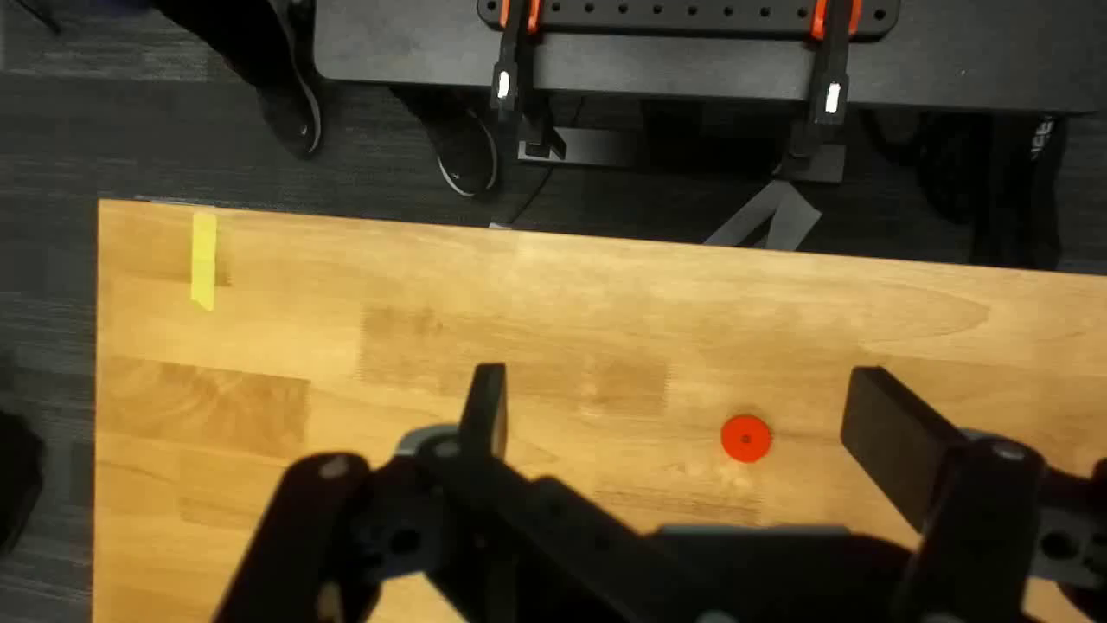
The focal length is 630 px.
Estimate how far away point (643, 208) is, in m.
1.253
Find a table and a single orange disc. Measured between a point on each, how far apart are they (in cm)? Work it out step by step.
Table: pixel (561, 277), depth ~ 52.4 cm
Single orange disc: pixel (745, 439), depth ~ 49.9 cm
Difference in the image plane ~ 19.4 cm
Depth difference = 52.4 - 49.9 = 2.5 cm
Straight-line distance = sqrt(difference in the image plane**2 + depth difference**2) = sqrt(19.4**2 + 2.5**2) = 19.6 cm
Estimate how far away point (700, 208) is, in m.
1.230
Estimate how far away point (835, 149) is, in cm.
110.7
